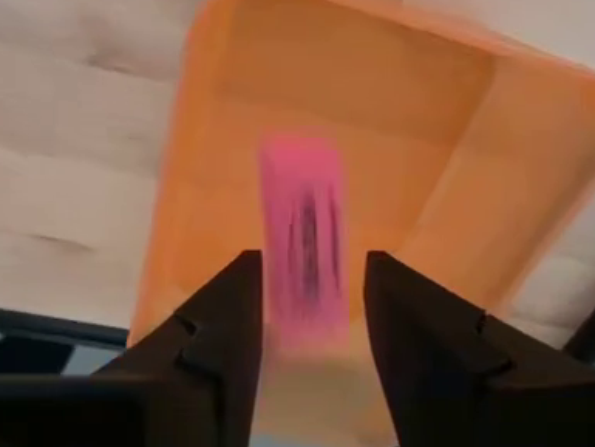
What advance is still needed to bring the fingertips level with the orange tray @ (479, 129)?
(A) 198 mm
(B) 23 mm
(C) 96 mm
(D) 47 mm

(C) 96 mm

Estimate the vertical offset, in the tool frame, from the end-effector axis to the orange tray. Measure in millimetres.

7 mm up.

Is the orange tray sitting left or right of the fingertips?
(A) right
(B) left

(A) right

